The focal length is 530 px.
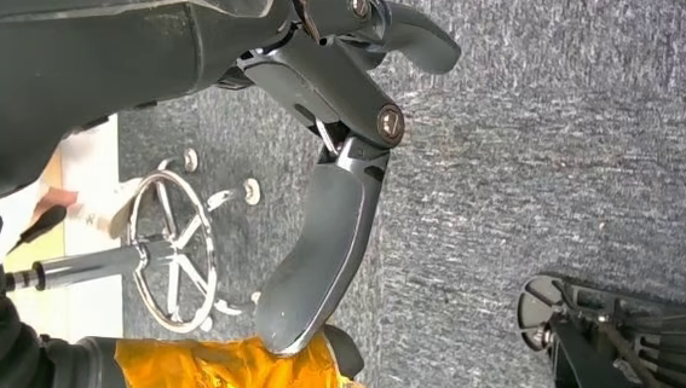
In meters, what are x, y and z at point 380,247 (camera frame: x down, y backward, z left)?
(0.072, -0.704, -0.051)

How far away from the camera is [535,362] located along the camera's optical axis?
0.575 m

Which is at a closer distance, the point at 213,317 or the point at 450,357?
the point at 450,357

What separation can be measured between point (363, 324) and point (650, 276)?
1.248 ft

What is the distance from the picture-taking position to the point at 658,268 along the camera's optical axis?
0.481 meters

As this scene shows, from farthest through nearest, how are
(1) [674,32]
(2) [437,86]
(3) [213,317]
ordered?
1. (3) [213,317]
2. (2) [437,86]
3. (1) [674,32]

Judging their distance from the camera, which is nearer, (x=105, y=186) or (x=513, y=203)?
(x=513, y=203)

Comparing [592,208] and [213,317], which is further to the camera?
[213,317]

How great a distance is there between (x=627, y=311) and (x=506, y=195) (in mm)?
168

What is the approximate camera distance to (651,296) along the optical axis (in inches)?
19.16

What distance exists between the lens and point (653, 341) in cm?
47.5

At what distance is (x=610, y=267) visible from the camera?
510mm

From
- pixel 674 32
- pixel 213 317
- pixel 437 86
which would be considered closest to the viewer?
pixel 674 32

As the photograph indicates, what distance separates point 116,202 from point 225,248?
0.862 ft

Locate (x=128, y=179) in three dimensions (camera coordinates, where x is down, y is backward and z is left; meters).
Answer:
(-0.030, -1.111, 0.445)

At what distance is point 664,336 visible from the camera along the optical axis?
0.470 metres

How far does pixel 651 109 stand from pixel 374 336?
1.470ft

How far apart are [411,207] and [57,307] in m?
0.889

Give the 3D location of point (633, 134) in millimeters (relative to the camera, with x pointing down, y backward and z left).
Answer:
(-56, -483, -275)

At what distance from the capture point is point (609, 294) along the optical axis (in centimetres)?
50.4

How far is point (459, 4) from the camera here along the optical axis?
58.8 centimetres

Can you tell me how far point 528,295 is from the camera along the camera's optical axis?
0.561 meters

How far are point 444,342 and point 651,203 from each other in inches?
11.67
